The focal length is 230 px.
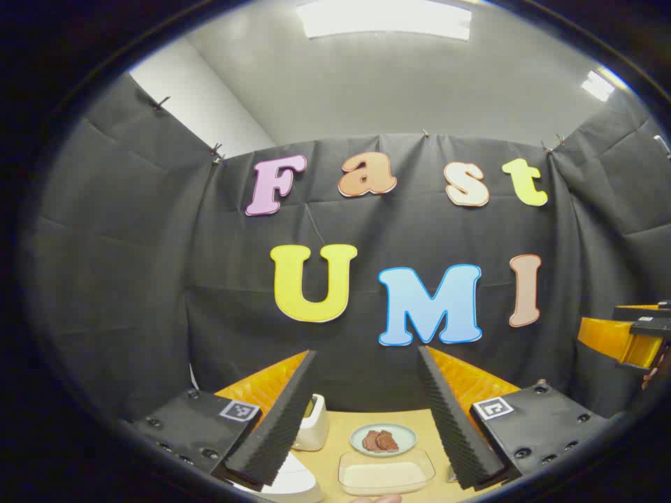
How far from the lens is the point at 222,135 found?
5.633 ft

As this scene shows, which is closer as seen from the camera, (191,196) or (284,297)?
(284,297)

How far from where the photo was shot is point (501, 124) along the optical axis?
1.599 metres

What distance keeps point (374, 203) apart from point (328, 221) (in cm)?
20.0

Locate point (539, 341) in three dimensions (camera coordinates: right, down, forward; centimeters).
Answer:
(67.4, 35.5, 45.4)

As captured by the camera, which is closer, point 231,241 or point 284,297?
point 284,297

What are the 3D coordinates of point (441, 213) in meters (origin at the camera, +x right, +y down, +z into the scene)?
(0.387, -0.162, 0.745)

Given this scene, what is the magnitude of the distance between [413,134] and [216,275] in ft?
3.866

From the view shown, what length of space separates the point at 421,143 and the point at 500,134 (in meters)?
2.039

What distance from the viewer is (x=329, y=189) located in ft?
3.025

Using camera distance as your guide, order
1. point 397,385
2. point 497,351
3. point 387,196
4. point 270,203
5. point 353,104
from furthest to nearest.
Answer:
1. point 353,104
2. point 270,203
3. point 387,196
4. point 397,385
5. point 497,351

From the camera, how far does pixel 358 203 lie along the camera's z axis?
2.821 feet

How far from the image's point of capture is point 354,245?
32.15 inches

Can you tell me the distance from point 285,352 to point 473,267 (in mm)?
772

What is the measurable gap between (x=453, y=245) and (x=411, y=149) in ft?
1.723

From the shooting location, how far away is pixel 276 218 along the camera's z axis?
939mm

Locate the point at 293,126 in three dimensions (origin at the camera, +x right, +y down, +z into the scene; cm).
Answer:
(-58.2, -179.1, 238.7)

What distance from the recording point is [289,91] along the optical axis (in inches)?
71.84

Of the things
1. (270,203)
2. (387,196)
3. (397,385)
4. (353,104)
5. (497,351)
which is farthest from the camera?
(353,104)

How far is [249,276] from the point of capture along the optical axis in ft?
2.868

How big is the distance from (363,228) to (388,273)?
218 millimetres

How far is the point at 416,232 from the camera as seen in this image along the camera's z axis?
75.9 centimetres
